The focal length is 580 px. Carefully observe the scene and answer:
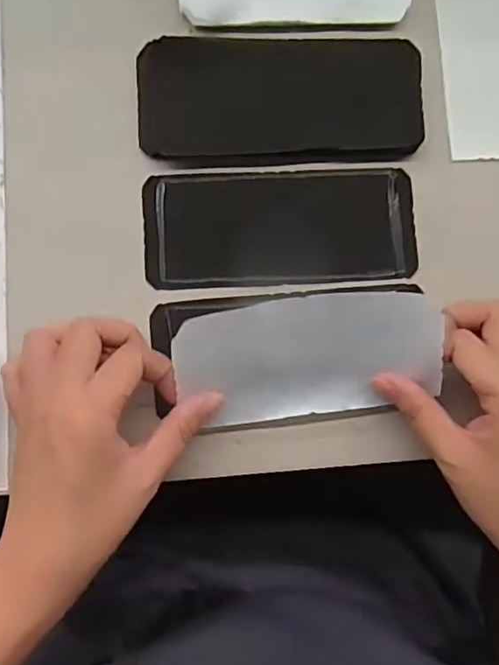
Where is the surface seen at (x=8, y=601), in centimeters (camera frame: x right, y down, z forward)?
(-11.1, 12.3, 27.5)

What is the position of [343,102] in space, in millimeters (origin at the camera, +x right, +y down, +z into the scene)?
(59, -143, 357)

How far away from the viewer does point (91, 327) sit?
312mm

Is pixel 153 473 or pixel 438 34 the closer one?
pixel 153 473

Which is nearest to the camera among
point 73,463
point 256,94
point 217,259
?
point 73,463

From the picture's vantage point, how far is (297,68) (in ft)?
1.152

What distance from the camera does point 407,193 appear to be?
360 millimetres

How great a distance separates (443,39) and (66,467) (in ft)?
1.118

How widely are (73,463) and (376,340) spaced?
0.550 feet

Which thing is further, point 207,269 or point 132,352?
point 207,269

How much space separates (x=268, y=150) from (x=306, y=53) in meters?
0.063

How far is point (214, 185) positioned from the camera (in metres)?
0.474

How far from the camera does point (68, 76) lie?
1.182 feet

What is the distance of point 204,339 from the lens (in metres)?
0.304

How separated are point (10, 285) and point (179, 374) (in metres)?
0.121

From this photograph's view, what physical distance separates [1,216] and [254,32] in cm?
19.5

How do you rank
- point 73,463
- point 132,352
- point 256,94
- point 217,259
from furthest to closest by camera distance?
point 217,259
point 256,94
point 132,352
point 73,463

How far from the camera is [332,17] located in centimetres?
36.3

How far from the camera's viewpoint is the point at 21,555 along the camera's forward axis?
11.07 inches

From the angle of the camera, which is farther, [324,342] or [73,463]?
[324,342]

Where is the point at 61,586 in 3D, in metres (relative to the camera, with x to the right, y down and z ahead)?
(-0.087, 0.118, 0.279)

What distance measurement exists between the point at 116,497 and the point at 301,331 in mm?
126

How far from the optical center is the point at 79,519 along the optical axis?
278 millimetres
